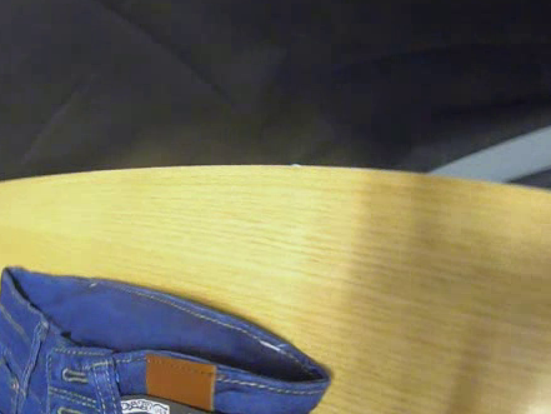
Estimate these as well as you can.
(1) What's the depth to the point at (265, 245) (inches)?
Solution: about 6.7 inches
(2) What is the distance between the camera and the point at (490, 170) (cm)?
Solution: about 80.1 centimetres
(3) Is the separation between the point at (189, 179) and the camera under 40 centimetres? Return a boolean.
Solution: true
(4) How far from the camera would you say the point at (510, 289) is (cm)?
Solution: about 12.0 centimetres
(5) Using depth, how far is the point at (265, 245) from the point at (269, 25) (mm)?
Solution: about 543 millimetres
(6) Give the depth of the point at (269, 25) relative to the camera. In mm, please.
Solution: about 586 millimetres
